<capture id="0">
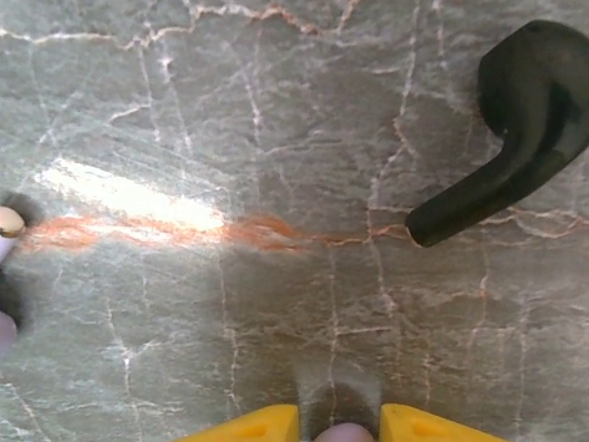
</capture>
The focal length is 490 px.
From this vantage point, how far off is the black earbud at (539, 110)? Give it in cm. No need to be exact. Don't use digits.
six centimetres
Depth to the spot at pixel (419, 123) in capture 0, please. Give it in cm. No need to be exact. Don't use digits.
seven centimetres
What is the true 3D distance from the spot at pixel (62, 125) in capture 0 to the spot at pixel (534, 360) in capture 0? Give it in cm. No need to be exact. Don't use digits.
eight centimetres
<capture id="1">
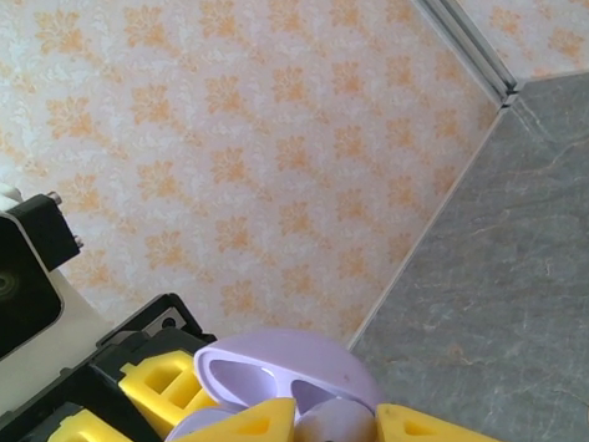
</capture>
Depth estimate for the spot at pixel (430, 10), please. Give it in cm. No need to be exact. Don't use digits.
seventy-six centimetres
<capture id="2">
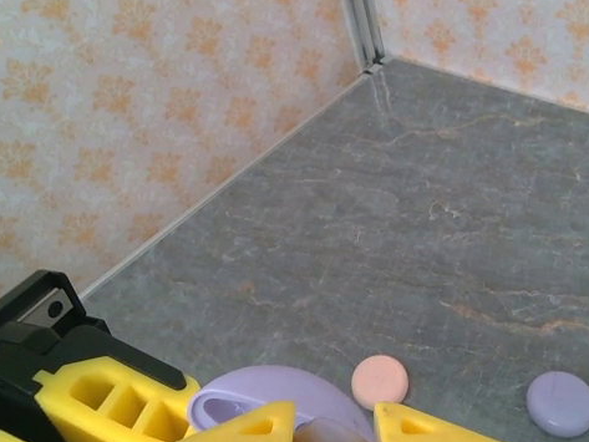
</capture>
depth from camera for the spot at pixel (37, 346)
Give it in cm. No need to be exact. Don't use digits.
fifteen centimetres
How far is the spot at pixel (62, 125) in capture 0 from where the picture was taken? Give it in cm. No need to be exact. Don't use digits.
eight centimetres
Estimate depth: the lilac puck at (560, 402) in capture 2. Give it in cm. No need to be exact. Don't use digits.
thirty-four centimetres
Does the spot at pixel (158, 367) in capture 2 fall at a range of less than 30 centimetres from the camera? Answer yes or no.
yes
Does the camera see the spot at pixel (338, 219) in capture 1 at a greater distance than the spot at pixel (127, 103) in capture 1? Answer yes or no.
yes
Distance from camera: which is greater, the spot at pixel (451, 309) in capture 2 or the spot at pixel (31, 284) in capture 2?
the spot at pixel (451, 309) in capture 2
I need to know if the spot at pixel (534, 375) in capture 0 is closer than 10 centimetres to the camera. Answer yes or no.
yes
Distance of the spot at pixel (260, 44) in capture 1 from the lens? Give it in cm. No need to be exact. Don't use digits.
sixty-eight centimetres
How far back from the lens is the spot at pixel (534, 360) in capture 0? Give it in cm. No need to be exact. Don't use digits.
eight centimetres
